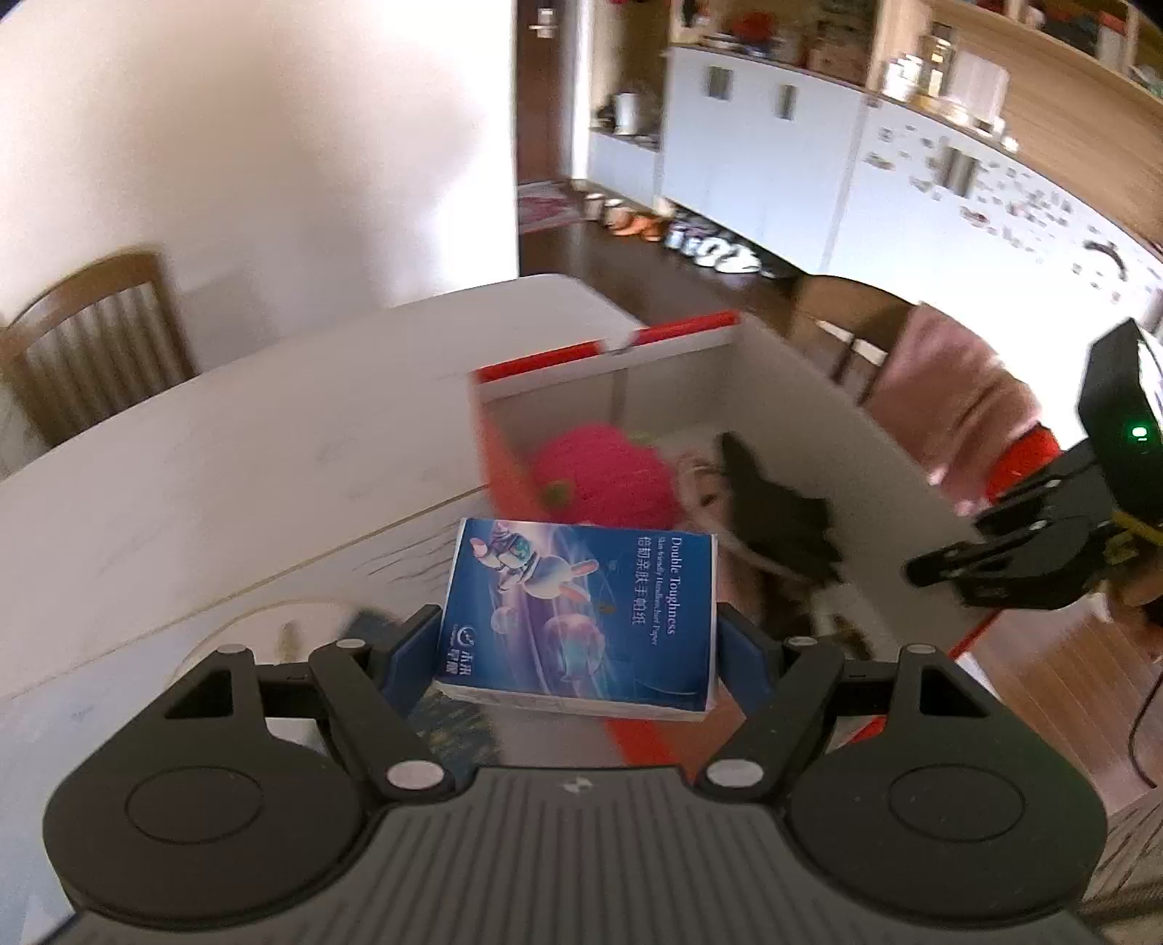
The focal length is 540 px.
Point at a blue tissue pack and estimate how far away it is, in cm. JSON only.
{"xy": [563, 618], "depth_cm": 13.4}
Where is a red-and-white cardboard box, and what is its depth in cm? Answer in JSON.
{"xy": [696, 379], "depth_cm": 40.5}
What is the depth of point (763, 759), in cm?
6.2
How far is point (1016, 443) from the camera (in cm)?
44.9
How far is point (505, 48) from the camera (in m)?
0.928
